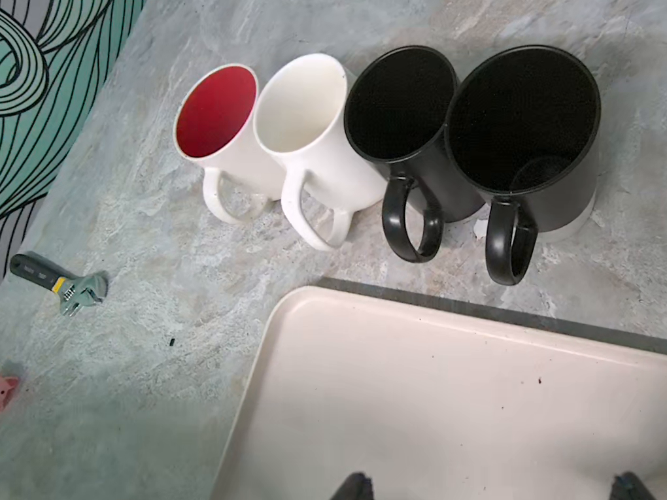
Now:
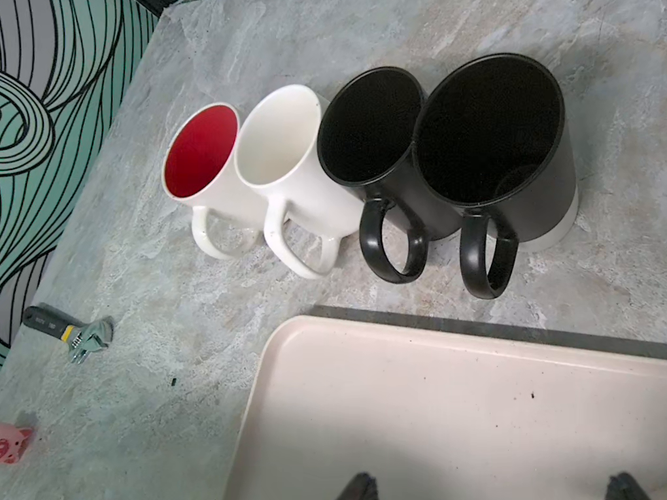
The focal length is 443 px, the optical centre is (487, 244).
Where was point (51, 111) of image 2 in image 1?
[45, 53]
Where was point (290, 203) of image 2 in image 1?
[309, 174]
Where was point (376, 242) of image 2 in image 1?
[398, 221]
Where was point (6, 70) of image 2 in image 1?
[0, 6]
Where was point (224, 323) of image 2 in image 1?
[227, 287]
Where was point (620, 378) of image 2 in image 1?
[626, 370]
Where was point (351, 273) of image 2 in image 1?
[361, 248]
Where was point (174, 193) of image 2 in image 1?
[187, 153]
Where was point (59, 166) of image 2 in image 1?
[51, 111]
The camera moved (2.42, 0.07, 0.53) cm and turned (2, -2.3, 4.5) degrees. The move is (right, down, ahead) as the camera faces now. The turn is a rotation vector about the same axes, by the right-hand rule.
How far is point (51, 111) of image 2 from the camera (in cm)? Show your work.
In image 1: (45, 53)
Lens distortion: small, but non-square pixels can throw off triangulation
Depth ≈ 57.0 cm
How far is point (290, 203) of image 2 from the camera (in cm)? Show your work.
In image 1: (309, 174)
Lens distortion: small
Corrected for the turn = (309, 174) rotated by (-2, 2.3, -4.5) degrees = (326, 204)
Shift in x = 326 - 290 = 36 px
Pixels from centre = 326 - 487 = -161 px
Depth = (focal length · move right - pixels from centre · move ahead) / shift = (443 · 2.42 - (-161) · 0.53) / 36 = (1072.06 - (-85.33)) / 36 = 1157.39 / 36 = 32.1 cm
